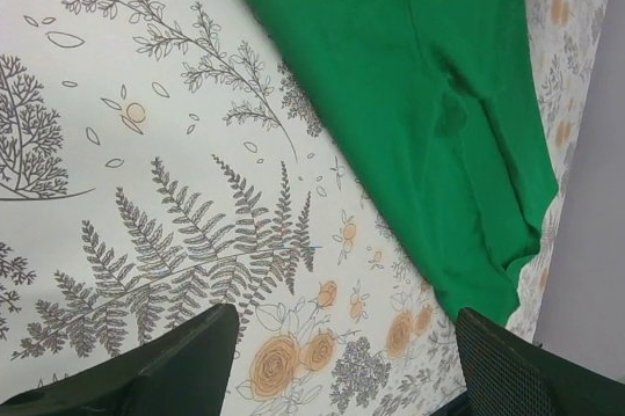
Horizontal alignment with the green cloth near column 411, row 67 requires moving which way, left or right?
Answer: Right.
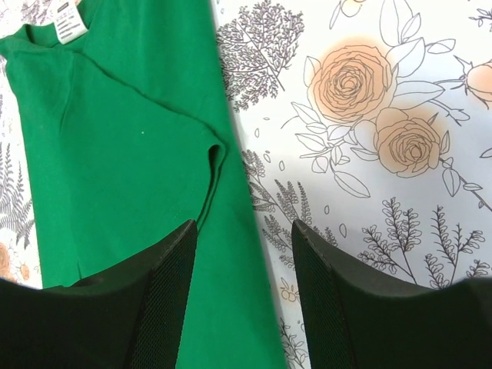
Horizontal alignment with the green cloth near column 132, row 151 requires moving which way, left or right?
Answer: Left.
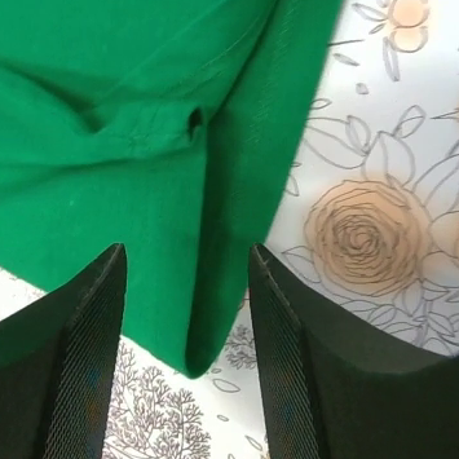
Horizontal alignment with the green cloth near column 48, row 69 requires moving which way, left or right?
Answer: Left.
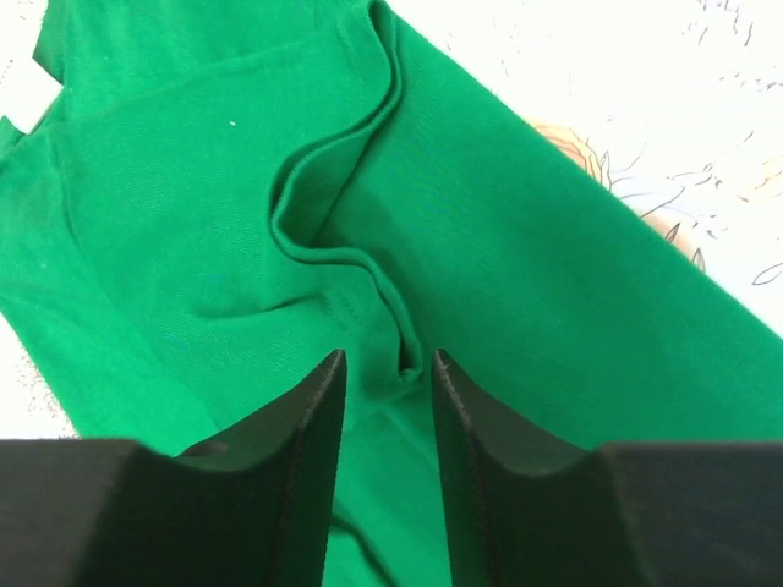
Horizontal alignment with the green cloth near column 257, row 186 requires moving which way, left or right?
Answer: Left.
